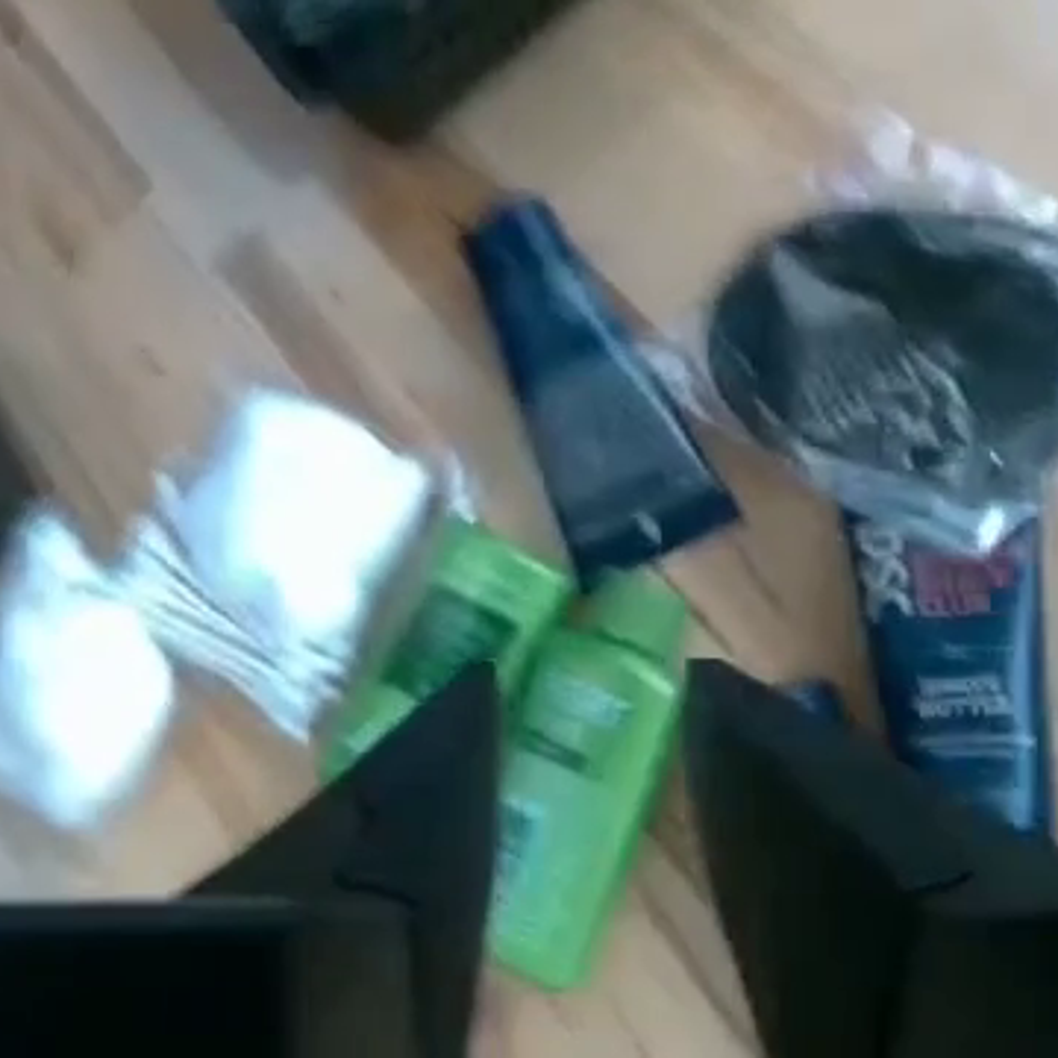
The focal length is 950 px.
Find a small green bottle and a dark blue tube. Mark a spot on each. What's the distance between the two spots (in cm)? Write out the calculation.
Small green bottle: pixel (598, 709), depth ~ 22.7 cm
Dark blue tube: pixel (950, 603), depth ~ 21.5 cm
Difference in the image plane ~ 8.3 cm
Depth difference = 22.7 - 21.5 = 1.2 cm
Distance = sqrt(difference in the image plane**2 + depth difference**2) = sqrt(8.3**2 + 1.2**2) = 8.4 cm
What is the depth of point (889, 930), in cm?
6.0
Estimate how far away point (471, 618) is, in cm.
24.0
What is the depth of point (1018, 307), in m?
0.224
